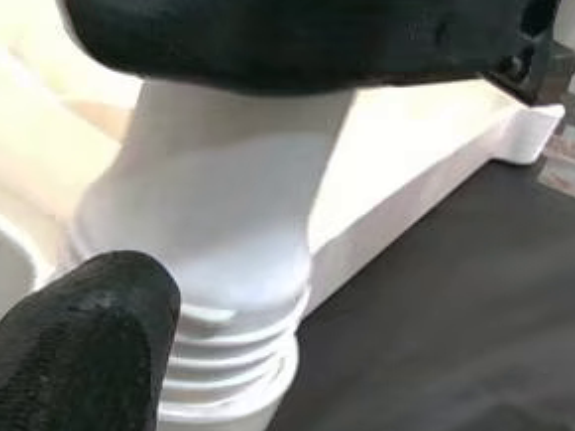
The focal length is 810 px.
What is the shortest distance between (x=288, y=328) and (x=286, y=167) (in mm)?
45

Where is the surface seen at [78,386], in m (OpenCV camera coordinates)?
(-0.018, 0.015, 0.074)

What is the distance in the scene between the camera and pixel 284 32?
99mm

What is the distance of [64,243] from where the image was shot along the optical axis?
178 millimetres

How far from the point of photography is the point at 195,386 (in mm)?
164

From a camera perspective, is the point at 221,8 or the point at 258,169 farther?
the point at 258,169

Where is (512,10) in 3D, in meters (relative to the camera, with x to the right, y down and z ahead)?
(0.035, -0.031, 0.121)

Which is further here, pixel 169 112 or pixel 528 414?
pixel 528 414

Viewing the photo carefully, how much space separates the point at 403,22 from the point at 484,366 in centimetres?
20.5

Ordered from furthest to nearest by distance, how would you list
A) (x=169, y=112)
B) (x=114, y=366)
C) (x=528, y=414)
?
1. (x=528, y=414)
2. (x=169, y=112)
3. (x=114, y=366)

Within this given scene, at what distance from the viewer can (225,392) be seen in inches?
6.60

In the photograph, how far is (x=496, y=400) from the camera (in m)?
0.273

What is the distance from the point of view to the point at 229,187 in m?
0.146

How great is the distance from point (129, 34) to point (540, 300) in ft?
0.951

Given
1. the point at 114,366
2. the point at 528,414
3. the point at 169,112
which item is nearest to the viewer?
the point at 114,366

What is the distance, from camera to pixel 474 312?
0.317m

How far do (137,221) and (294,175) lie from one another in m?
0.031

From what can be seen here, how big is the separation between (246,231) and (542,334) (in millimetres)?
207

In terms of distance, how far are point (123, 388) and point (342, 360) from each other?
0.610ft

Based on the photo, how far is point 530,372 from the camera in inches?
11.60

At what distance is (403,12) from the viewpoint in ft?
0.350

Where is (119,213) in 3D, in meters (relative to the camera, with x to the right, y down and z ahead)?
(-0.031, 0.000, 0.157)
